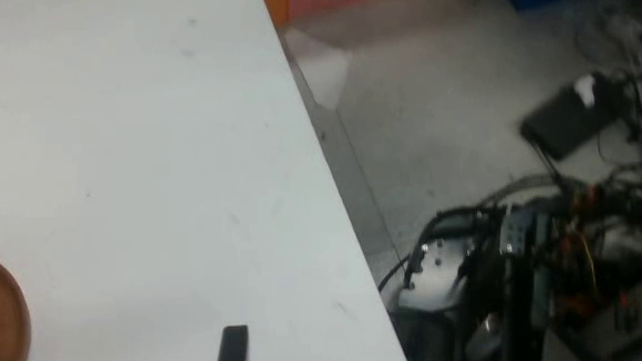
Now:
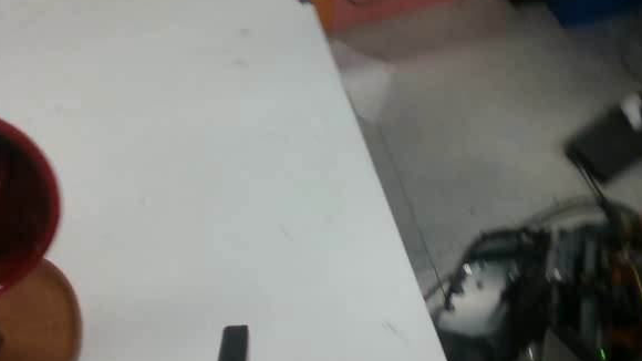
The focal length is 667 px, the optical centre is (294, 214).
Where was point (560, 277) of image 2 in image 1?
[512, 250]
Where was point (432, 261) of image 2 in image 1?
[393, 242]
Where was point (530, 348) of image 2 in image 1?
[487, 320]
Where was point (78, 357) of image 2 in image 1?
[27, 355]
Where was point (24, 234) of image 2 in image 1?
out of view
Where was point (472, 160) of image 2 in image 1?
[429, 142]
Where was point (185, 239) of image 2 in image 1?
[133, 232]
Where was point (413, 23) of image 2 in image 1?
[367, 9]
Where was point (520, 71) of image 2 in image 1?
[474, 52]
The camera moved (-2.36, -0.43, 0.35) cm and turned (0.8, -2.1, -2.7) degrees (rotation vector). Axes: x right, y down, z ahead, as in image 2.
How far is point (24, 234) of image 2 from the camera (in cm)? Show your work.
In image 1: out of view, so can't triangulate
Estimated depth ≈ 36.3 cm
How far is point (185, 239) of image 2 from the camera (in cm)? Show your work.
In image 1: (133, 232)
Lens distortion: small
With the camera's turn undone = (133, 232) rotated by (-0.8, 2.1, 2.7) degrees = (158, 234)
Parallax in x = 158 - 185 = -27 px
Pixels from centre = 158 - 294 = -136 px
Depth = (focal length · move right - pixels from centre · move ahead) / parallax = (667 · (-2.36) - (-136) · 0.35) / (-27) = (-1574.12 - (-47.6)) / (-27) = -1526.52 / (-27) = 56.5 cm
